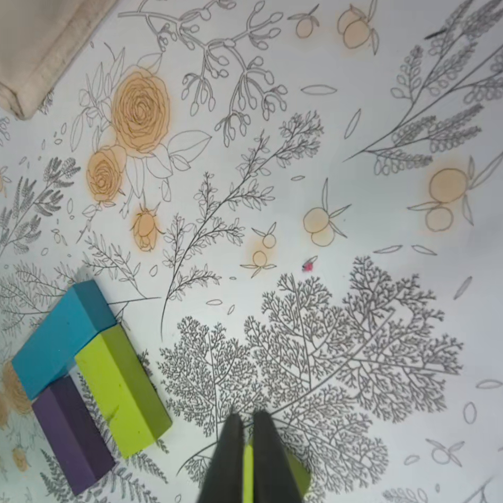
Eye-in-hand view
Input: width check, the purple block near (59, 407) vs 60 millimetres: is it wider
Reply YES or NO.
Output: NO.
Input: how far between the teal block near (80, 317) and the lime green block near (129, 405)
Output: 53 millimetres.
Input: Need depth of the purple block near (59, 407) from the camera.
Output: 220 millimetres.
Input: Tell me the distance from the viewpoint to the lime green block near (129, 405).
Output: 188 millimetres.
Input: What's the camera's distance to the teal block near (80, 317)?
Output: 199 millimetres.
